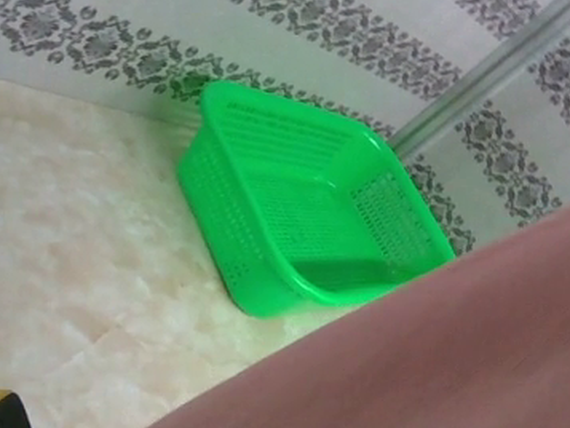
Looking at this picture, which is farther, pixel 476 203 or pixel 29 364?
pixel 476 203

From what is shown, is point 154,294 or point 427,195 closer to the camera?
point 154,294

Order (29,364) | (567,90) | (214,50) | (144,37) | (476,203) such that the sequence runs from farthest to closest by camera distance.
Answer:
(476,203) → (567,90) → (214,50) → (144,37) → (29,364)

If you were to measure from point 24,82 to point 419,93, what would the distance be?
0.528 meters

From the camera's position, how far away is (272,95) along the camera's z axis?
759mm

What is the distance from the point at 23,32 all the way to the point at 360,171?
0.486 metres

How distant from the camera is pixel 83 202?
564 mm

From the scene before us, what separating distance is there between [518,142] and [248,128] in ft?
1.312

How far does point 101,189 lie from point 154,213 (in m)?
0.056

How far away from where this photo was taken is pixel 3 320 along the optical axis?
1.468 feet

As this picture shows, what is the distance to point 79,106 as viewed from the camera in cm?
63.4

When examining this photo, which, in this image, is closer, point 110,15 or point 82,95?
point 110,15

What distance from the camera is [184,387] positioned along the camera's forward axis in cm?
51.8

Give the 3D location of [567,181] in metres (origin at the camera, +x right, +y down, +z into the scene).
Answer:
(0.380, -0.044, 0.816)

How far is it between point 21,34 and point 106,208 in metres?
0.165

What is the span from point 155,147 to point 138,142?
2.4 centimetres

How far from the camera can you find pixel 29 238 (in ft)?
1.645

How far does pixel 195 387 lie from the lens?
0.526 metres

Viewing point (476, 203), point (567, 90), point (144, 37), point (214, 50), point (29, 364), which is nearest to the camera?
point (29, 364)

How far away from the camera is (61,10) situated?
547mm

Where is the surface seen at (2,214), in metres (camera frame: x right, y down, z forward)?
(-0.215, 0.000, 0.497)

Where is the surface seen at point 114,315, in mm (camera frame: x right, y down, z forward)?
(-135, 80, 513)

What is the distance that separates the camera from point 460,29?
0.795m
